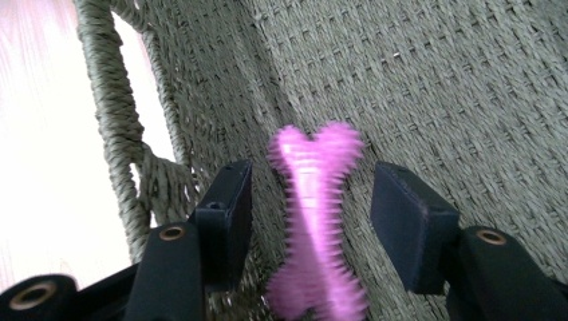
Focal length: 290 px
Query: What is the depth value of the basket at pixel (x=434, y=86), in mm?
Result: The camera is 191 mm from the basket at pixel (x=434, y=86).
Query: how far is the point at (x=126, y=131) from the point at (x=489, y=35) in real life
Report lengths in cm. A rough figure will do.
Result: Straight line: 22 cm.
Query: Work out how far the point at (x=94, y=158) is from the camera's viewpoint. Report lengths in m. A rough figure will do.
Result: Around 0.25 m.
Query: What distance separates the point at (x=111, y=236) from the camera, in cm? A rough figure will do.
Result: About 23 cm from the camera.
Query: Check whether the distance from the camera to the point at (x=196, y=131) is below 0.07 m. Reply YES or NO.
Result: NO
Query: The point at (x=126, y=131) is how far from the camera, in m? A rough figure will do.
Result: 0.10 m, roughly.
